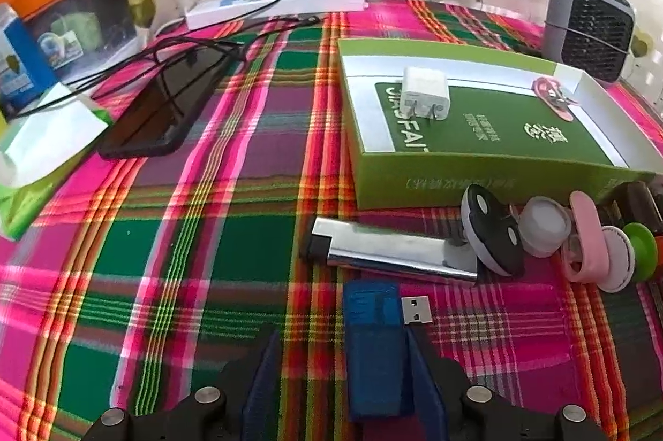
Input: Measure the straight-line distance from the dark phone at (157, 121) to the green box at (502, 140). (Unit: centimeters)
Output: About 24.3 centimeters.
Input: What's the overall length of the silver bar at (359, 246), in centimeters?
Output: About 6.5 centimeters.
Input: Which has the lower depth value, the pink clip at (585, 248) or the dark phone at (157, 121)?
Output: The pink clip.
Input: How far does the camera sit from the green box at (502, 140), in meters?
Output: About 0.194 meters.
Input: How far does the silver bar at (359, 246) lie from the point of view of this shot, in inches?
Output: About 5.4 inches.
